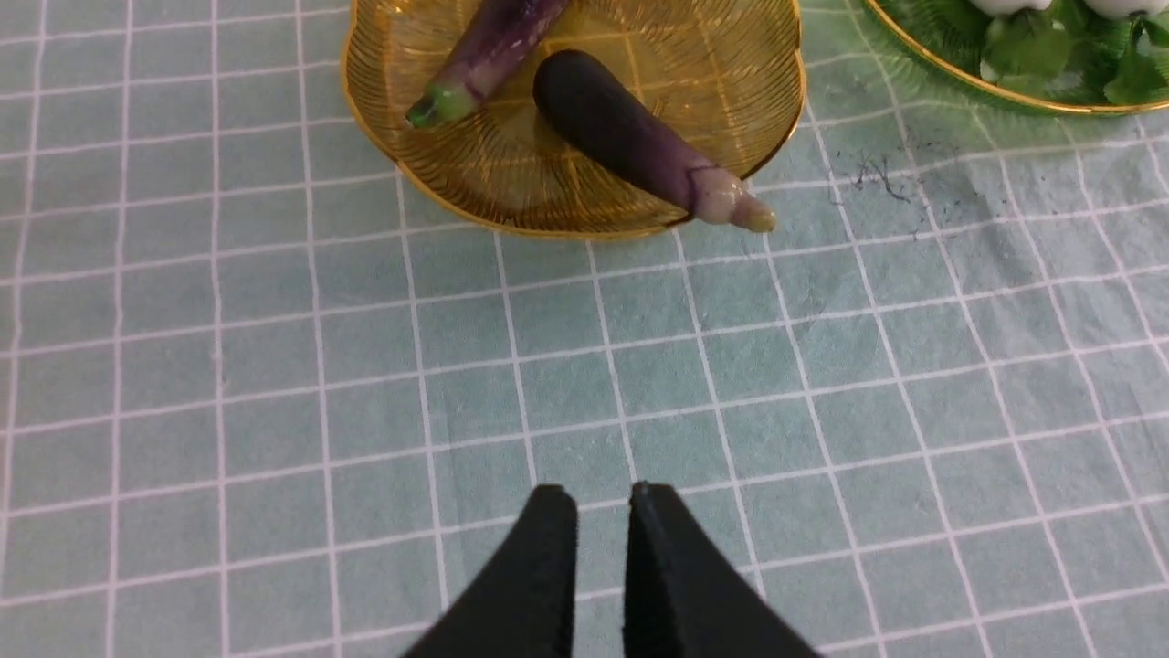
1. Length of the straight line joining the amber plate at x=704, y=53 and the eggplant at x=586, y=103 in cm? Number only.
11.4
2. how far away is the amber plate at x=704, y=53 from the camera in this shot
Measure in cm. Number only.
49.0
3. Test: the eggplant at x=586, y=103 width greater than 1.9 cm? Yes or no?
yes
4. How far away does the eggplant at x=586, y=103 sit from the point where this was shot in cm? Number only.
41.6
